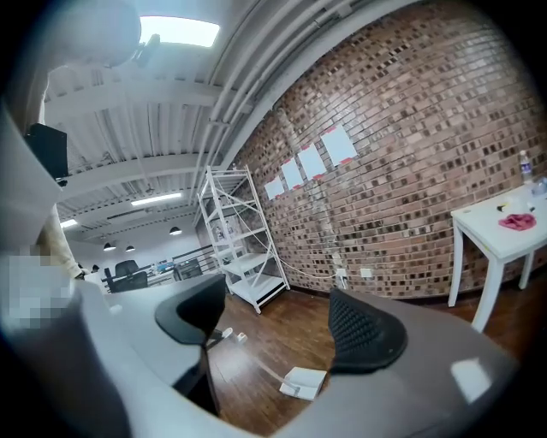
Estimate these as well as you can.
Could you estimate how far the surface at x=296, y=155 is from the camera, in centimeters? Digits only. 122
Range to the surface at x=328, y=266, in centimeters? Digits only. 127
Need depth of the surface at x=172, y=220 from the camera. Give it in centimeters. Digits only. 455
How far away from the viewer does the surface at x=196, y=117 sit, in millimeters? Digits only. 1538
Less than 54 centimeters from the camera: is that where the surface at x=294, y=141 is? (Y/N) N
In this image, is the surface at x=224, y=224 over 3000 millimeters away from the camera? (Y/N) N
